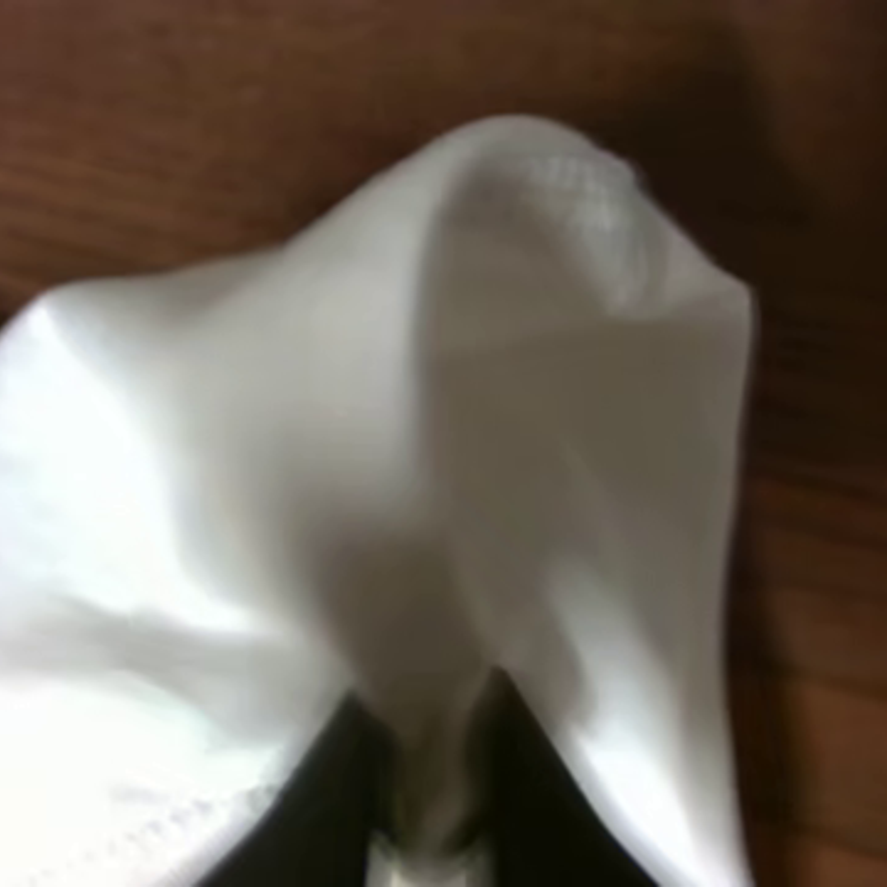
[INFO] claw tip to the white cloth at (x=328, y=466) distance: 5 cm
